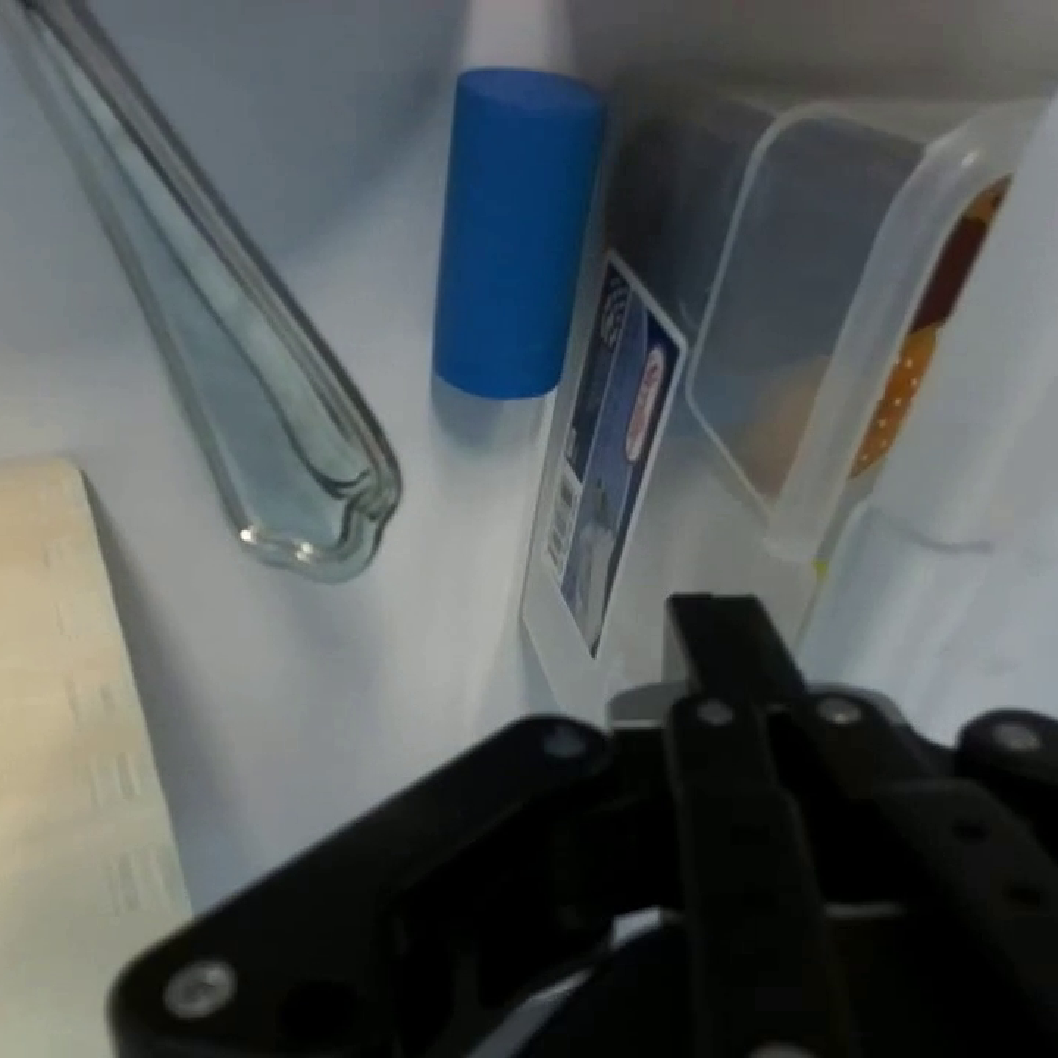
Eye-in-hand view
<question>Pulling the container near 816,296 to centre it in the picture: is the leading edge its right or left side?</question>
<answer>left</answer>
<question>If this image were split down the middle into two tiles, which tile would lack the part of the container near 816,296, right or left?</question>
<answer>left</answer>
